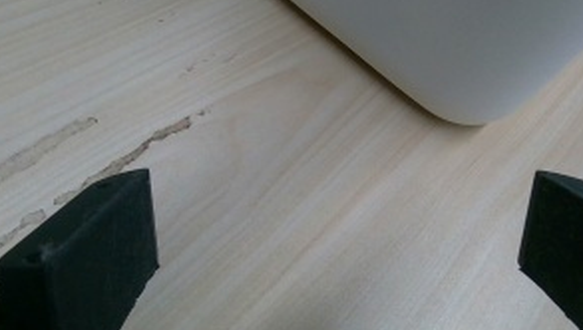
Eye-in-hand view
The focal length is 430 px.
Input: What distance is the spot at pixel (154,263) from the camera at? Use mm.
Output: 98
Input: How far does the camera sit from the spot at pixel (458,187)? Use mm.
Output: 193
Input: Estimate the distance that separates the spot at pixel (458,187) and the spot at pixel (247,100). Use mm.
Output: 103
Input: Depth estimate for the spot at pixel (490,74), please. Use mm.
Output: 172
